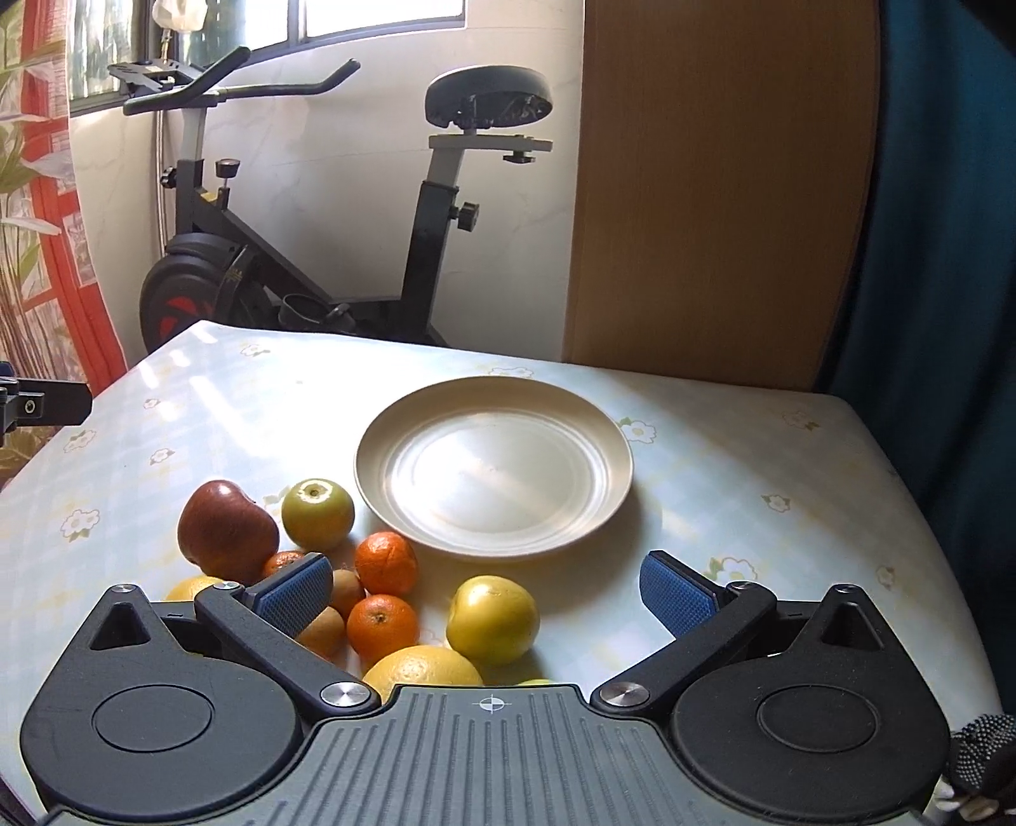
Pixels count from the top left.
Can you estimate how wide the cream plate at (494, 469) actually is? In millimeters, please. 194 mm
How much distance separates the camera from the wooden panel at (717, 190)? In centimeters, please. 37.6 cm
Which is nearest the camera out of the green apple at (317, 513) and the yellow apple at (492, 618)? the yellow apple
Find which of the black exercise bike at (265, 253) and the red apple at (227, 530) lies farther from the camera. the black exercise bike
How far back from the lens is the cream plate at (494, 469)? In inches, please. 13.8 in
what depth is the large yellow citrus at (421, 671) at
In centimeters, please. 18.7 cm
